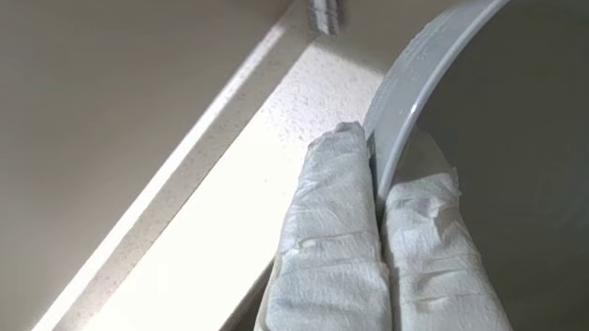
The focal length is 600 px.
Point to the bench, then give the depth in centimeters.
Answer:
[234, 218], 62.5 centimeters

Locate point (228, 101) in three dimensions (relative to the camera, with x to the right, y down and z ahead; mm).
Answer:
(-73, -71, 674)

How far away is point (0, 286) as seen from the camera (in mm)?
614

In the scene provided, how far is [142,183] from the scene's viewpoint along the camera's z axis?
666mm

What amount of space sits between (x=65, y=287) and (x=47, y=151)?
0.538 feet

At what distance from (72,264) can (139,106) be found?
18.8 centimetres

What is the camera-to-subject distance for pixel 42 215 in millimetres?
611

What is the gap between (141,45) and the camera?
1.972 feet

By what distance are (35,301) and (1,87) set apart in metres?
0.240

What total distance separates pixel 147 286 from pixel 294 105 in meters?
0.251

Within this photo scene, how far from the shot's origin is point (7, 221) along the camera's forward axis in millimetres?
590

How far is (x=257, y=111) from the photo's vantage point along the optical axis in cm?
67.9

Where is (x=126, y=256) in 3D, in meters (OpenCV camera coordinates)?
(-0.187, 0.102, 0.669)

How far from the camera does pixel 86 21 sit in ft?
1.835

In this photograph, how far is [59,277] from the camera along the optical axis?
65.0 centimetres
